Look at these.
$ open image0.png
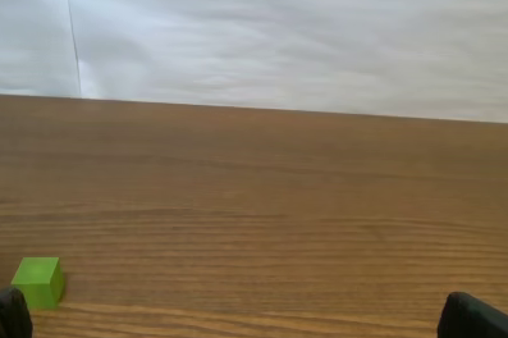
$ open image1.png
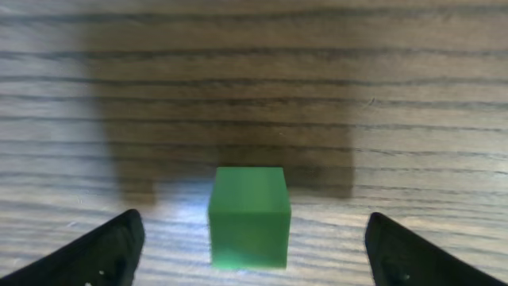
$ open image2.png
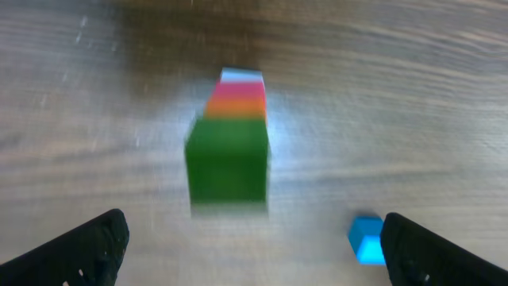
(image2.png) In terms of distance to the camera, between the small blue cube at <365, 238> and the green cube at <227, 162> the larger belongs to the small blue cube.
